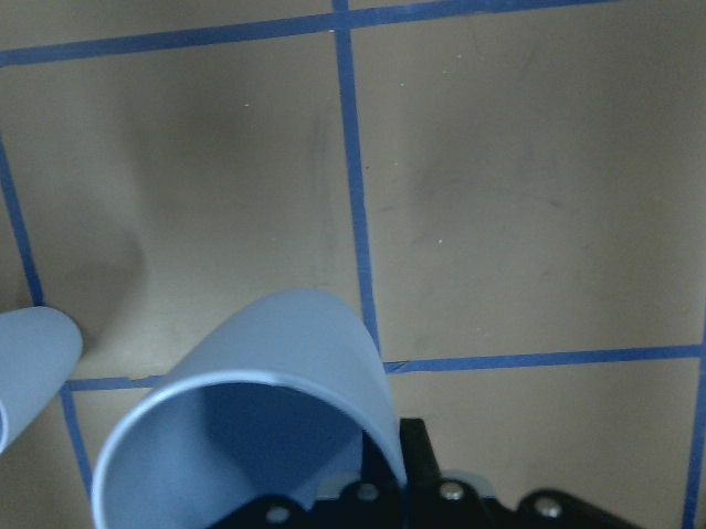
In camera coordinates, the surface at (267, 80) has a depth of 327 mm.
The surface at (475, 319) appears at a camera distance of 365 mm.
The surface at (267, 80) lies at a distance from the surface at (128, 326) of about 207 mm.
